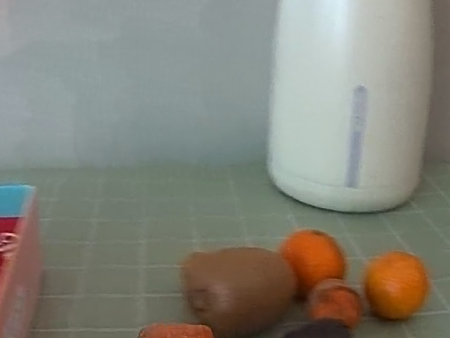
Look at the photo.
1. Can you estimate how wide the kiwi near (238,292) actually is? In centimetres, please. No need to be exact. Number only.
6
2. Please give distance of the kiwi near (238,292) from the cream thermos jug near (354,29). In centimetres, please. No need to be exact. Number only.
22
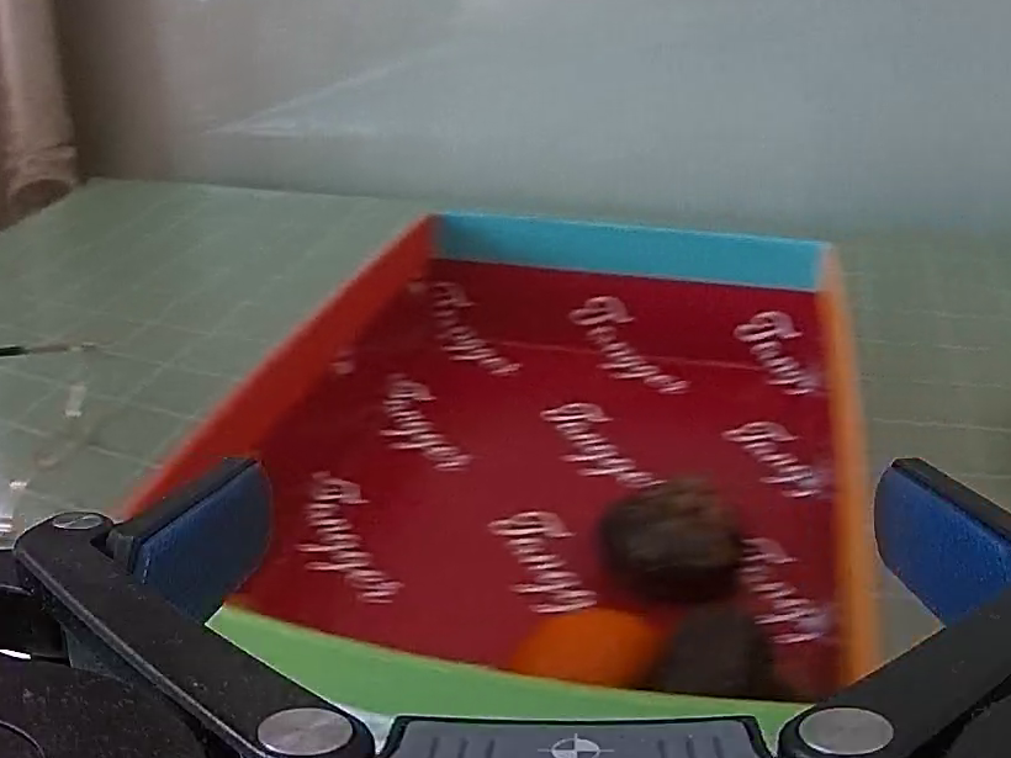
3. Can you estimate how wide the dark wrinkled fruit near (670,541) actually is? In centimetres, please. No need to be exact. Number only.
4
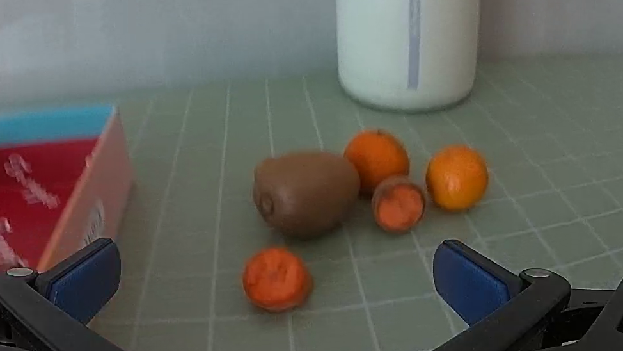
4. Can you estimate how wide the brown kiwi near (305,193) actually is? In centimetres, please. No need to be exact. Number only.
6
